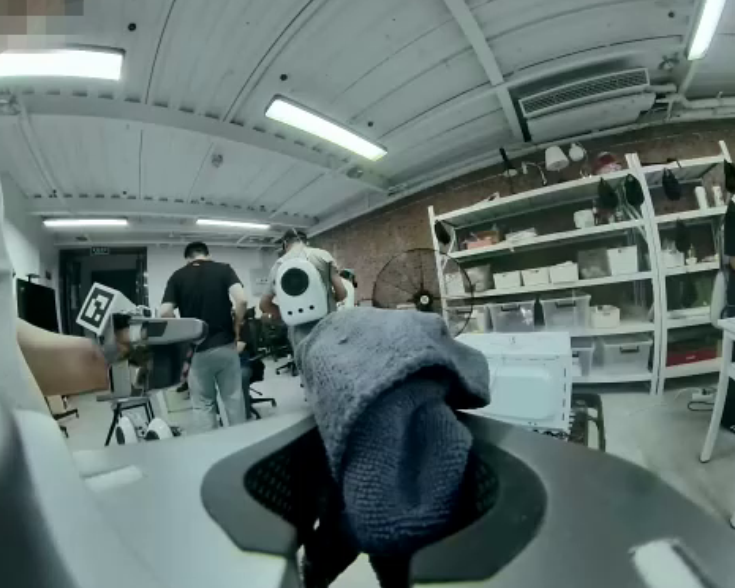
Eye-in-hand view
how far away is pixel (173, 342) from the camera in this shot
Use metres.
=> 0.257 metres.
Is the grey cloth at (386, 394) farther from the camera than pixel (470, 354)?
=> No.
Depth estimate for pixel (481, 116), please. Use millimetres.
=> 2059 millimetres.
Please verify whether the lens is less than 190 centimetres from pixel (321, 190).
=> No.
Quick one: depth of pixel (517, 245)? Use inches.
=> 76.5 inches.
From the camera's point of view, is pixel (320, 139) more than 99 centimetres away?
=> Yes.
